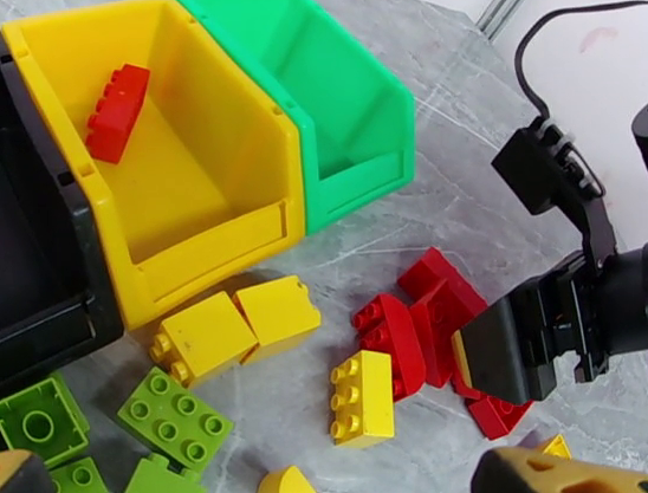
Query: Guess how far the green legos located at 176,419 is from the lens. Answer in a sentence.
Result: I'd say 0.214 m.
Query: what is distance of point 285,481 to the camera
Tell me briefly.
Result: Approximately 0.210 m.
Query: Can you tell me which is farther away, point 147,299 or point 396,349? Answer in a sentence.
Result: The more distant is point 396,349.
